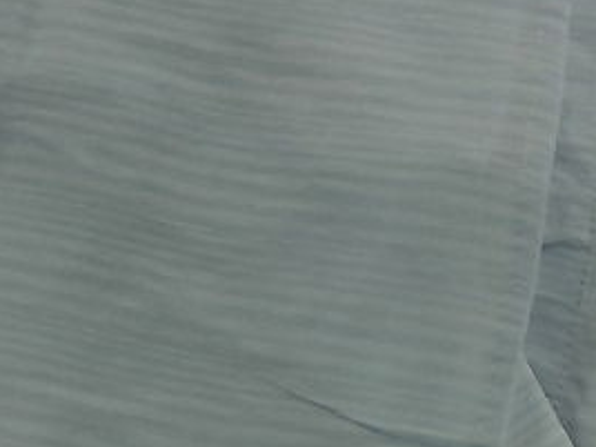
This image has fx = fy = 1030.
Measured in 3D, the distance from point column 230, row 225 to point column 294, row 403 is 2 in.
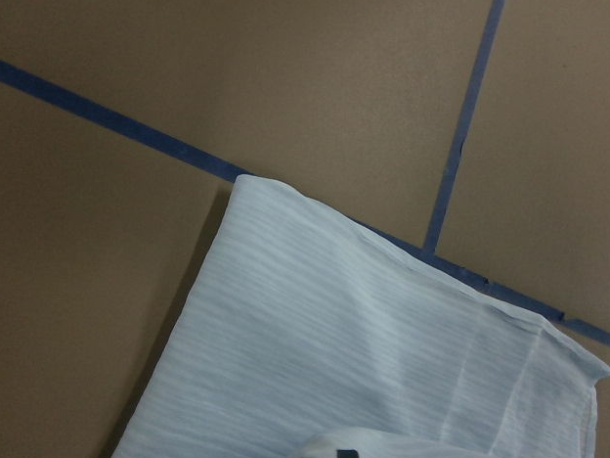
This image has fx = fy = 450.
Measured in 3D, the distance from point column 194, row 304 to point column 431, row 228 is 6 in.
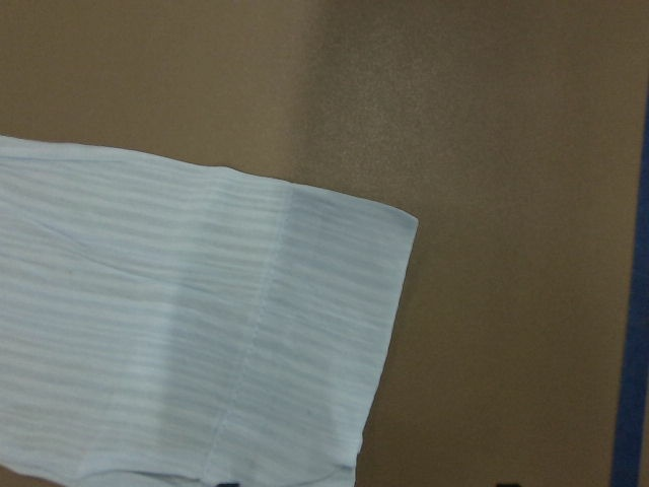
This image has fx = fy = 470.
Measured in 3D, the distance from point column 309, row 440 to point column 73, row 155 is 6 in.
